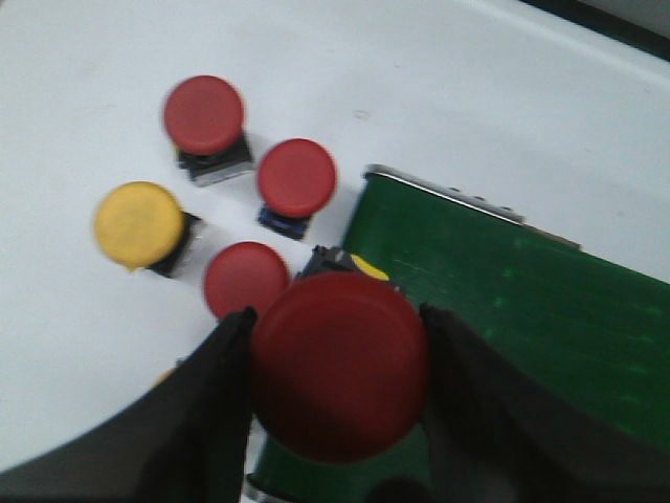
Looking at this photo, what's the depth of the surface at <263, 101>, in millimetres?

Approximately 321 mm.

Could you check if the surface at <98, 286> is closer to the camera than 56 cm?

Yep.

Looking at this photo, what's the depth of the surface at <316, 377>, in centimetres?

Approximately 10.2 cm.

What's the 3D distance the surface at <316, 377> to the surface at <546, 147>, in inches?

Approximately 11.3 in.

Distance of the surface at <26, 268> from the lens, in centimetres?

Approximately 29.0 cm.

